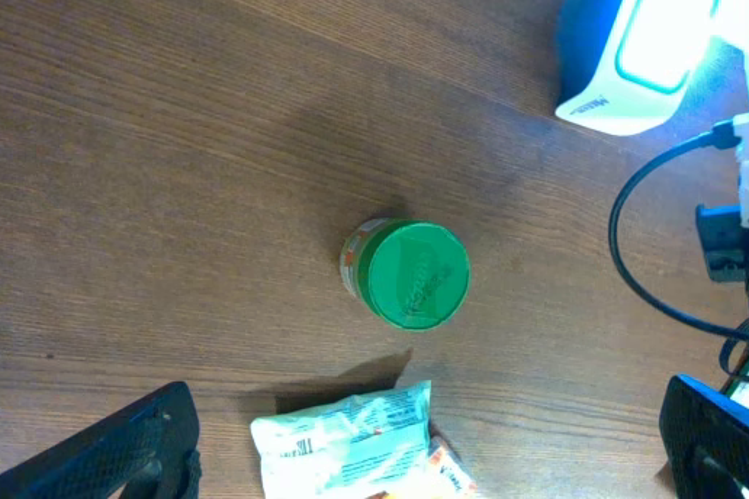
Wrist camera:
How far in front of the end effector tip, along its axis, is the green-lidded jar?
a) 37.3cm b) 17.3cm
b
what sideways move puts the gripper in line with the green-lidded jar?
Left by 1.6cm
